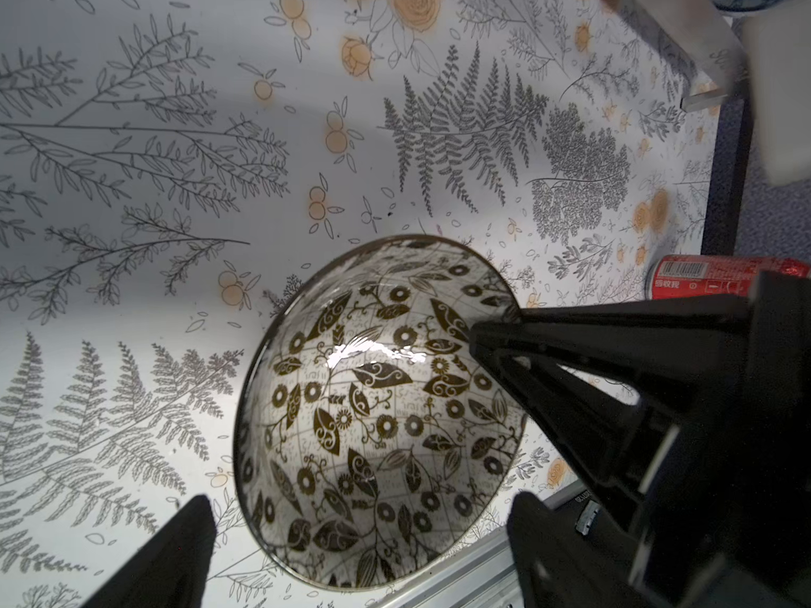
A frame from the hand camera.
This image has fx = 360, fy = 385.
How far forward of the tool tip is the red can at pixel (724, 275), along the tool axis?
258 mm
teleop check: sideways distance from claw to the red can at pixel (724, 275)?
right 355 mm
